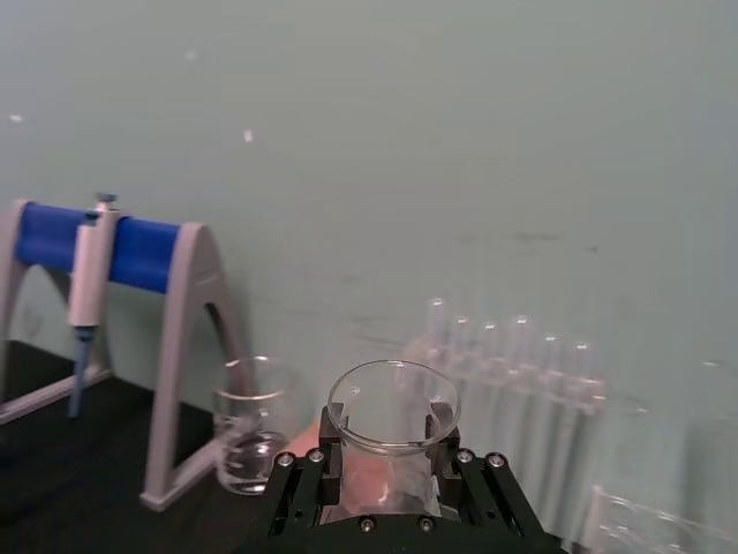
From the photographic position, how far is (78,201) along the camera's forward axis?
0.64m

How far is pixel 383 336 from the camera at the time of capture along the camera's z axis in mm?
473

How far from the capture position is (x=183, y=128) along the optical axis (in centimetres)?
52.9

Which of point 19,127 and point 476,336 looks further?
point 19,127

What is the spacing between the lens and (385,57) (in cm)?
40.8

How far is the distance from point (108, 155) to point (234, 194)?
215 mm

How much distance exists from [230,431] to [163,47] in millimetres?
432

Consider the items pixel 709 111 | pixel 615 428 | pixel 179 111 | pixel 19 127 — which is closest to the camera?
pixel 709 111

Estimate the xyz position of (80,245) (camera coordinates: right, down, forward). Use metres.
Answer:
(-0.287, -0.032, 0.452)

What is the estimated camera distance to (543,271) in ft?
1.27

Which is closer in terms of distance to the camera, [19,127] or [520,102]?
[520,102]

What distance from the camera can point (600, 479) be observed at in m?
0.41

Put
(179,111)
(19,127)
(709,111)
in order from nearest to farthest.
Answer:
(709,111) → (179,111) → (19,127)

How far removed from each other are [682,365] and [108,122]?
0.68 meters

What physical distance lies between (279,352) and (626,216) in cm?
38.4

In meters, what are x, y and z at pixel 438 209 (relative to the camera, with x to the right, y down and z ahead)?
(0.066, -0.062, 0.417)

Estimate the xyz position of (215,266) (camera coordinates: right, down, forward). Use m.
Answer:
(-0.152, -0.011, 0.457)

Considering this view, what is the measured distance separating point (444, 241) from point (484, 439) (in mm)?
197

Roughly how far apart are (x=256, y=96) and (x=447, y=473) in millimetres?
442

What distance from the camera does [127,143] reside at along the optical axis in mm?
575

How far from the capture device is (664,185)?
336 mm

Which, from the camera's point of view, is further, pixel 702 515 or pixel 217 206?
pixel 217 206

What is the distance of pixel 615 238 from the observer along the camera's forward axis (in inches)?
14.11
